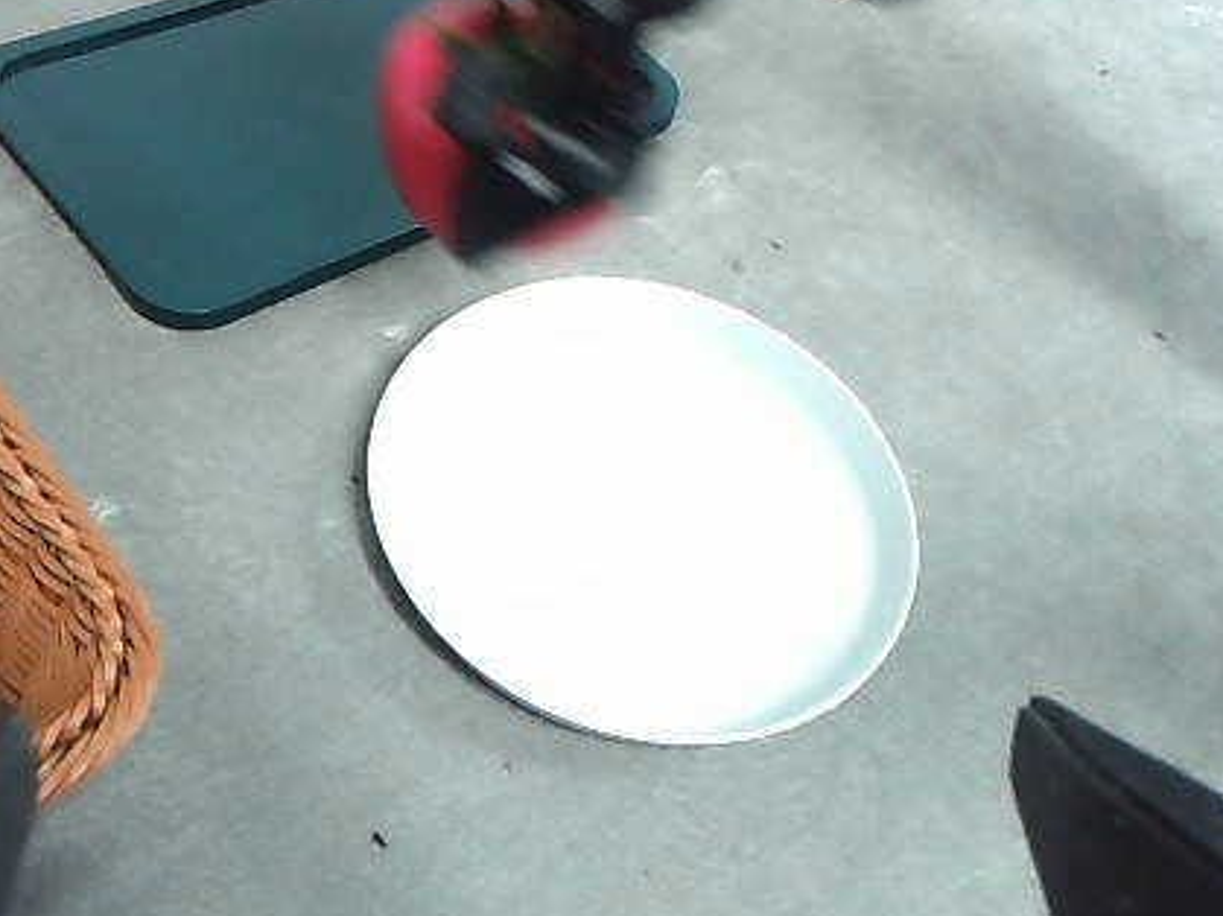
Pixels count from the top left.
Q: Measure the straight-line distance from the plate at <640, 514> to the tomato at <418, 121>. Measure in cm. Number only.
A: 15.0
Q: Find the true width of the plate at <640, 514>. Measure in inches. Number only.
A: 7.4
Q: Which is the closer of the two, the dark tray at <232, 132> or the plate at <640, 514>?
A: plate
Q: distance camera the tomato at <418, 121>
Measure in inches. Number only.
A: 16.3
